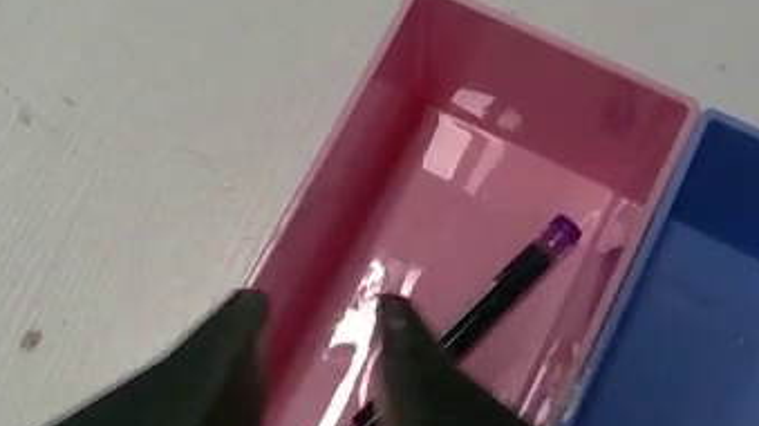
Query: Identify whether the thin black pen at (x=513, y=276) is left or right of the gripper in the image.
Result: The answer is right.
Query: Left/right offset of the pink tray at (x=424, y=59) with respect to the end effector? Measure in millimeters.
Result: Roughly 25 millimeters to the right for the pink tray at (x=424, y=59).
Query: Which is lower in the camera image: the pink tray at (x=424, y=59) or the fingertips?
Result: The fingertips are lower in the camera image.
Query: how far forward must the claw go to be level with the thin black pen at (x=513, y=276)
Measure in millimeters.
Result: The thin black pen at (x=513, y=276): 68 millimeters.
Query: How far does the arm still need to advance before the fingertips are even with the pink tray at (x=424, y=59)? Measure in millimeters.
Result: About 108 millimeters, forward only.
